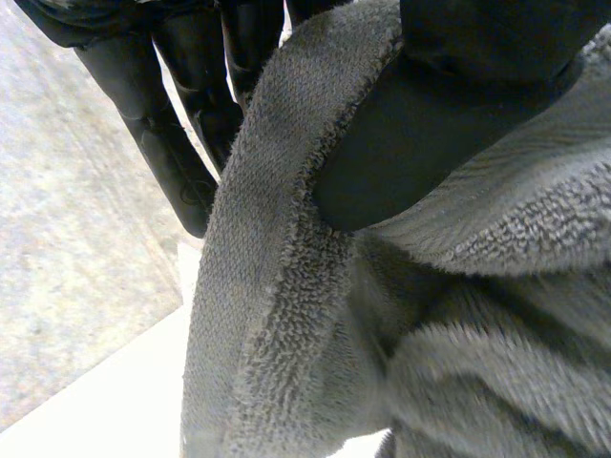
The 3D distance between the spot at (164, 362) and the spot at (167, 206) comes to 0.274m.
In the real scene, the spot at (38, 381) and the spot at (36, 176) are separated by 0.314m, point to point.
Along the depth axis, the spot at (167, 206) lies beyond the spot at (36, 176) by 0.105m.
Checking the spot at (111, 106) against the spot at (164, 362), the farther from the camera turns out to be the spot at (111, 106).
The 3D distance between the spot at (111, 106) and the spot at (8, 324) comes to 0.373m.
The camera sees the spot at (8, 324) at a depth of 0.550m.
